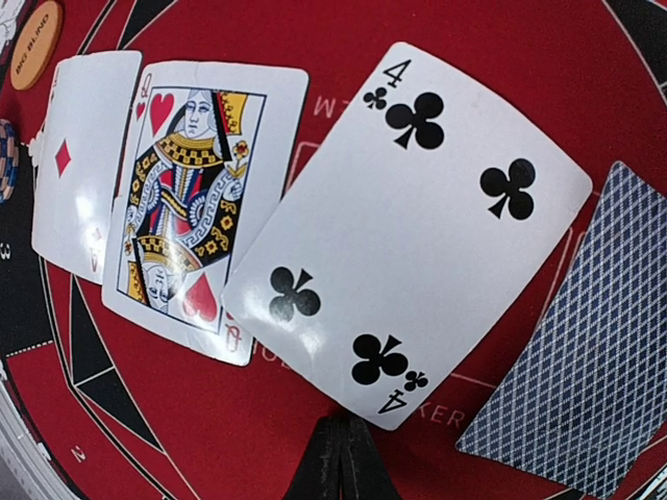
Taking depth into account, point (342,168) and point (383,152) are 1.1 cm apart.
The camera is separated from point (213,151) by 9.2 cm.
The distance between the camera and point (342,168) comes out to 8.5 cm.
